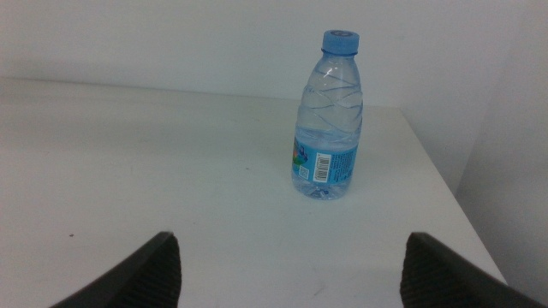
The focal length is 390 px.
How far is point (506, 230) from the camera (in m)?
0.572
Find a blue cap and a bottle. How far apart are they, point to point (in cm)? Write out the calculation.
Blue cap: pixel (341, 39), depth ≈ 34.7 cm
Bottle: pixel (328, 127), depth ≈ 37.3 cm
Offset in the image plane ≈ 7.7 cm
Depth offset = 37.3 - 34.7 = 2.6 cm
Distance = √(offset in the image plane² + depth offset²) = √(7.7² + 2.6²) = 8.1 cm
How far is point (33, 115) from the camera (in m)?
0.510
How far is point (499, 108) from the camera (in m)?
0.611
